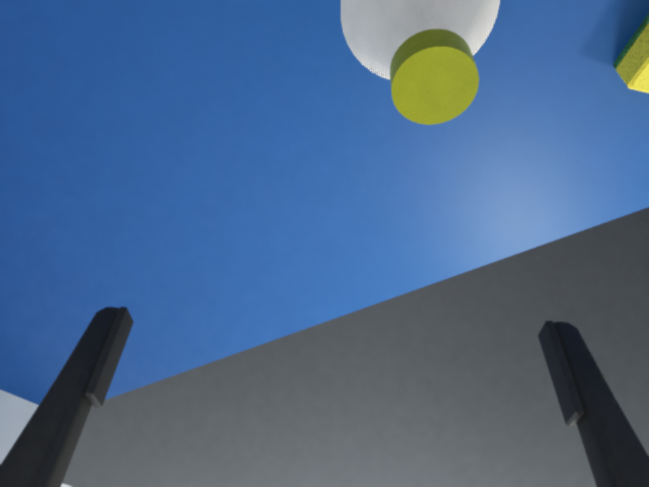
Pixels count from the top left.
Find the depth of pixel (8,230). approximately 55.4 cm
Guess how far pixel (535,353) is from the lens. approximately 232.1 cm
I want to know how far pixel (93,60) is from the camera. approximately 39.6 cm
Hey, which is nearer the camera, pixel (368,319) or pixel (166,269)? pixel (166,269)
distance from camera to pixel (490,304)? approximately 204.9 cm
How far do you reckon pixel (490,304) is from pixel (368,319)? approximately 51.8 cm
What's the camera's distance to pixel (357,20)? approximately 20.4 cm
